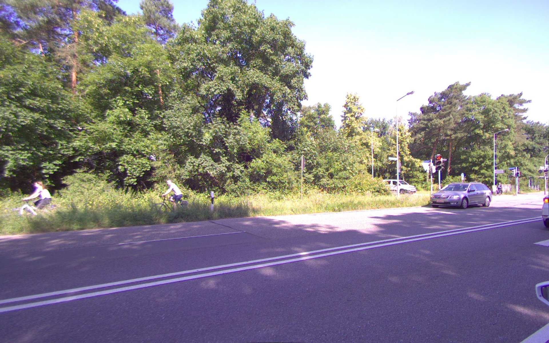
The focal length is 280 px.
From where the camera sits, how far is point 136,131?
17.7 m

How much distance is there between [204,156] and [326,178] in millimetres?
9561

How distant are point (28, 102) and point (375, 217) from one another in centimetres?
1747

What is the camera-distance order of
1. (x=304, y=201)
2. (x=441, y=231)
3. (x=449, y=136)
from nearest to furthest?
1. (x=441, y=231)
2. (x=304, y=201)
3. (x=449, y=136)

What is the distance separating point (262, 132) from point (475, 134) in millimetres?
40711

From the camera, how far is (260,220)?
978cm

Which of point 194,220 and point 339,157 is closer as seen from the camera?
point 194,220

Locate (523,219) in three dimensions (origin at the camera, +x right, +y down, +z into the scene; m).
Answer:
(8.31, 1.50, 9.48)

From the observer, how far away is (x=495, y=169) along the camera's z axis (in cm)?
3945

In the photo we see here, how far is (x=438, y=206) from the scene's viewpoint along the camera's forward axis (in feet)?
49.3

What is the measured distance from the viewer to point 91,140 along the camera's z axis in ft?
48.3

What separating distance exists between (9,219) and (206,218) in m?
5.67

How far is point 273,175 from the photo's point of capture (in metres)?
18.2

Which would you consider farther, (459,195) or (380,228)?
(459,195)

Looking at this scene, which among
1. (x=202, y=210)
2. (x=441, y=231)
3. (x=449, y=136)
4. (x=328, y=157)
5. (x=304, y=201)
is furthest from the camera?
(x=449, y=136)

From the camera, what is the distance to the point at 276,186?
18.7m

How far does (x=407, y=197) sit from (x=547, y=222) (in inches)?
364

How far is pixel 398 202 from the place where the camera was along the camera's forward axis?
1685 centimetres

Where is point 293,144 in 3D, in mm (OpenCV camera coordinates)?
(1606, -2654, 26721)

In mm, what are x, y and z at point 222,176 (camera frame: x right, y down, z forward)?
(-3478, 199, 17969)

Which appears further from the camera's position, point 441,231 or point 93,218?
point 93,218

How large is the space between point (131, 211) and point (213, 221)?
2894 millimetres

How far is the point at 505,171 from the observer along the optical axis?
44.2 meters
